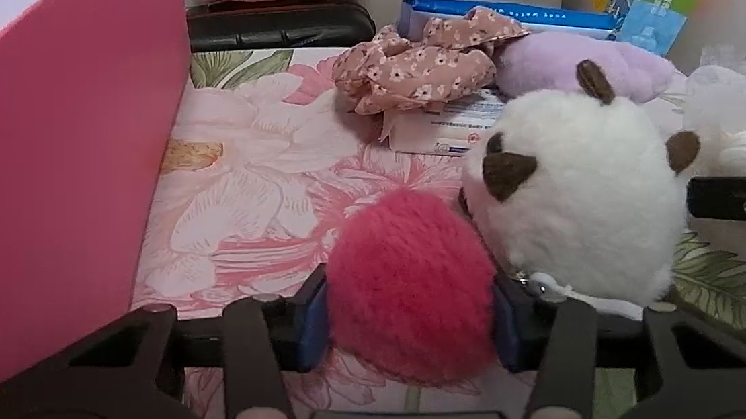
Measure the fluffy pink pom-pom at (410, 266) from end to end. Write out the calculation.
Real span ≈ 5.5 cm
Opposite edges: (409, 380), (412, 191)
Apparent span = √((412 - 409)² + (380 - 191)²) = 189 px
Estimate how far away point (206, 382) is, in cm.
13.4
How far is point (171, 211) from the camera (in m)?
0.198
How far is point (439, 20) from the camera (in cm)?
23.3
